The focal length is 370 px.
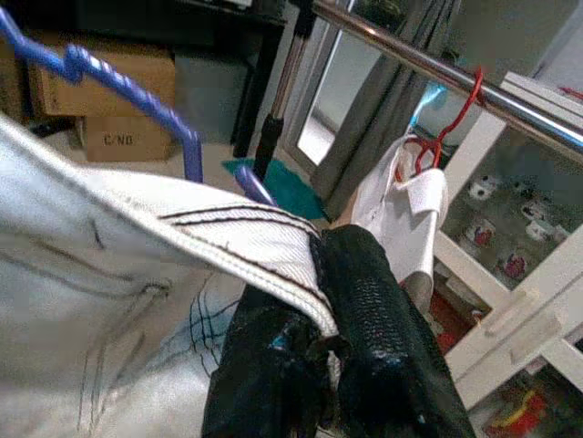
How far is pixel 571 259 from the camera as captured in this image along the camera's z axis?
28.28 inches

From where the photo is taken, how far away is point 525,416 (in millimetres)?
895

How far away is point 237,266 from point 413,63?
0.345m

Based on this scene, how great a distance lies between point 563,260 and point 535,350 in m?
0.209

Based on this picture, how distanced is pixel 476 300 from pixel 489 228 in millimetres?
183

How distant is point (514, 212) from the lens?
841 millimetres

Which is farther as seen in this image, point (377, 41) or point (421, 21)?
point (421, 21)

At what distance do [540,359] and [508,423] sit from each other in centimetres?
23.3

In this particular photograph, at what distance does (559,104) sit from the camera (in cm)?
71.7

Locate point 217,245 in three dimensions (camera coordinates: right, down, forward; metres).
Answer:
(-0.013, 0.006, 0.064)

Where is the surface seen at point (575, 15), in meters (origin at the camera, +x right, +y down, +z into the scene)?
(0.738, -0.510, 0.951)

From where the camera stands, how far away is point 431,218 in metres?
0.275

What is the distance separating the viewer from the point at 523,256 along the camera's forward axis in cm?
82.6

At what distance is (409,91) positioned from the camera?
3.979 ft

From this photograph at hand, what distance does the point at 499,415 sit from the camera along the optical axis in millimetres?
947

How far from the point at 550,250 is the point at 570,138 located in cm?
65.6

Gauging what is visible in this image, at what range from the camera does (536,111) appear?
27.0cm

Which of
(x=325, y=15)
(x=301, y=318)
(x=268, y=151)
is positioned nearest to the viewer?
(x=301, y=318)

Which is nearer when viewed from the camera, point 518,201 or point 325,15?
point 325,15

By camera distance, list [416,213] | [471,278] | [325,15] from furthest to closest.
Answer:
[471,278] → [325,15] → [416,213]

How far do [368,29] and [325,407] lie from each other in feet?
1.304

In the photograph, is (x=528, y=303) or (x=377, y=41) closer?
(x=377, y=41)

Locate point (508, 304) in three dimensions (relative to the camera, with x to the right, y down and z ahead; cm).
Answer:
(48.8, 20.4, 81.5)
